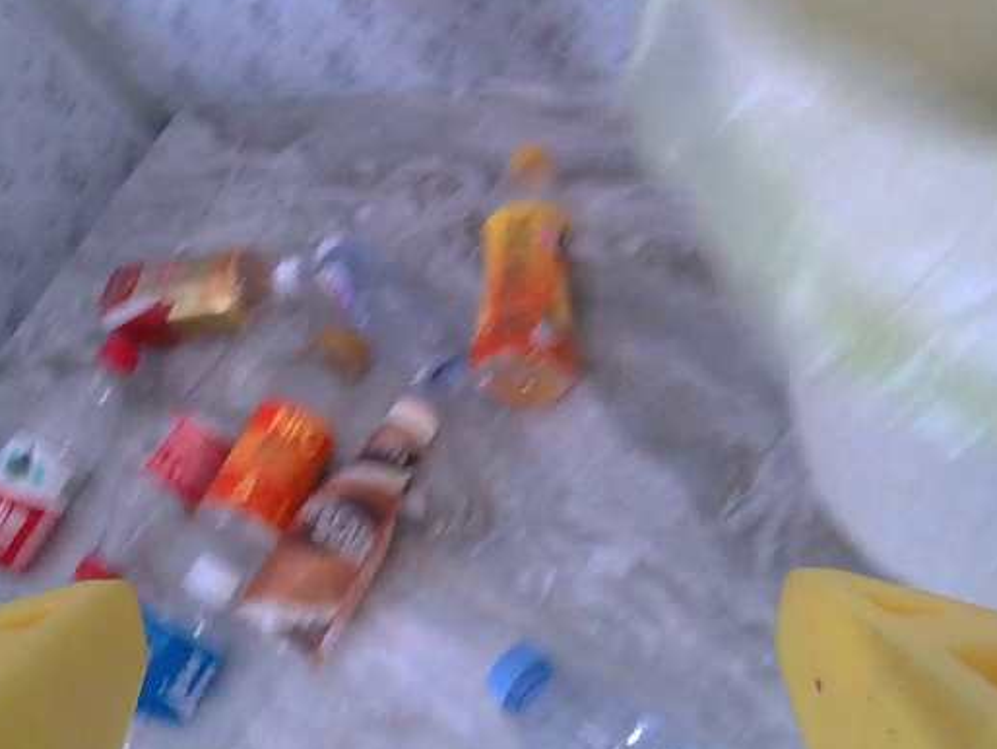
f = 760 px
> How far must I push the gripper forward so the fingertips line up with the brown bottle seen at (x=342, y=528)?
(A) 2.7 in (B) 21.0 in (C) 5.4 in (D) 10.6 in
D
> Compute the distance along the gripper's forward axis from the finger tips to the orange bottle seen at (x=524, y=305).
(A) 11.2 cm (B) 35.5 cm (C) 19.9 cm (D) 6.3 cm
B
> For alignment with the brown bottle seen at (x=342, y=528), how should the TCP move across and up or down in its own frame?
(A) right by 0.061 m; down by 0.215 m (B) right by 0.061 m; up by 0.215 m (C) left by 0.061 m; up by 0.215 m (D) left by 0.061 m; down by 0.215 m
D
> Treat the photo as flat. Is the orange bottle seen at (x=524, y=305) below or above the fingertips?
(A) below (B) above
B
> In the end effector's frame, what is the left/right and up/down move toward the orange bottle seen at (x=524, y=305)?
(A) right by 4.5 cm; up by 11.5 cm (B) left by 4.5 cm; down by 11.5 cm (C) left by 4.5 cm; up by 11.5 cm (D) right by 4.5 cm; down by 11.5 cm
D
